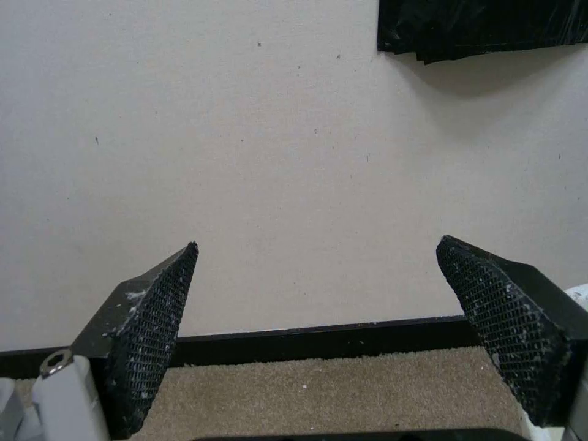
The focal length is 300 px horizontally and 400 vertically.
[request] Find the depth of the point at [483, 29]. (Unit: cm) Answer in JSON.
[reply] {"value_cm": 36.5}
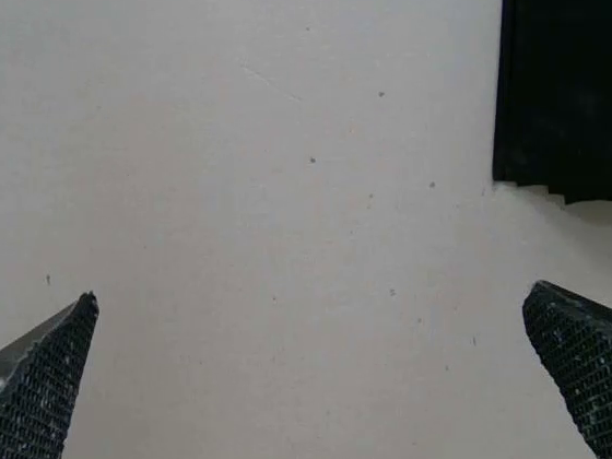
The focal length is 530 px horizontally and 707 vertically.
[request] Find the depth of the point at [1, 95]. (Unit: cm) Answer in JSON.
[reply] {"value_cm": 48.0}
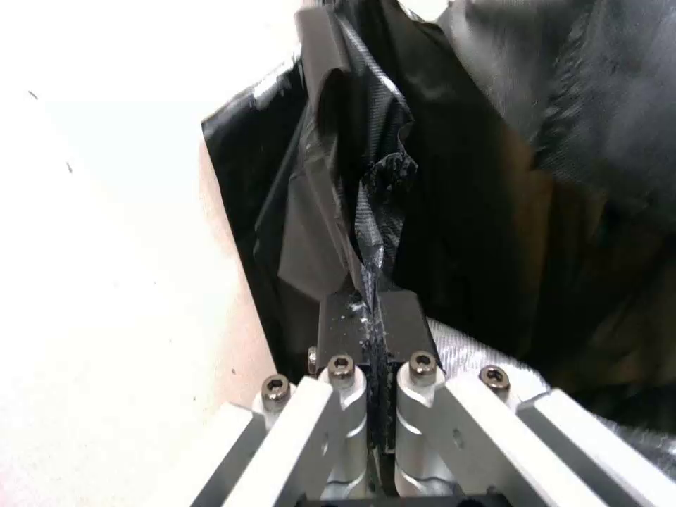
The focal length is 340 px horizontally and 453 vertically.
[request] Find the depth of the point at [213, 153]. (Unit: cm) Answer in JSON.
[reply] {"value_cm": 26.8}
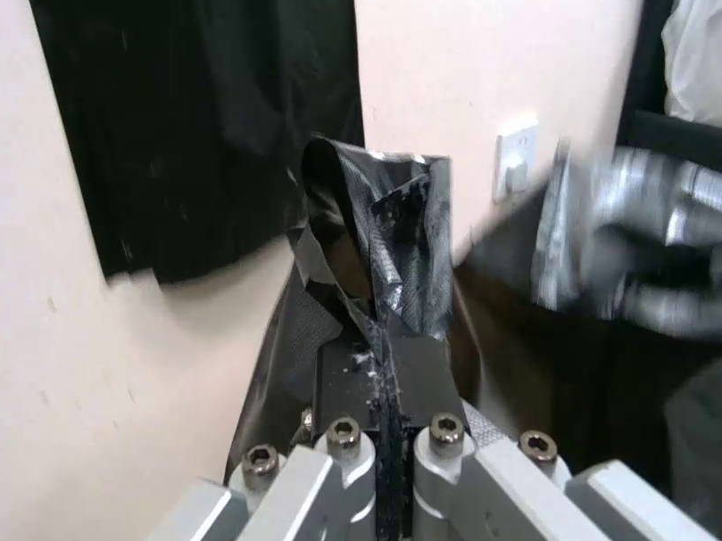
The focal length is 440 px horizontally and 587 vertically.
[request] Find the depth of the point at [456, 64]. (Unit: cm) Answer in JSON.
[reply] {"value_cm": 48.7}
